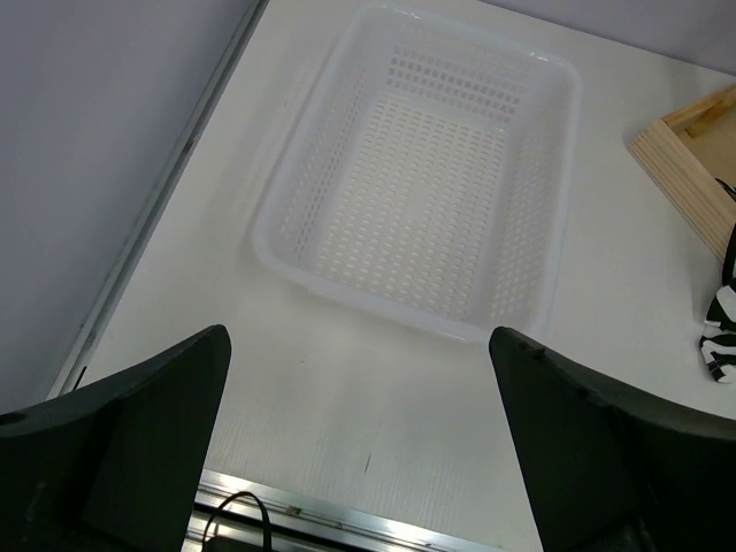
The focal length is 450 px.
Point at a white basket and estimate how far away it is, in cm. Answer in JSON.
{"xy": [415, 206], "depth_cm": 52.1}
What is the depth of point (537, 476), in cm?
11.3
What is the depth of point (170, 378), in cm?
10.4
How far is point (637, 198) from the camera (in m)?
0.566
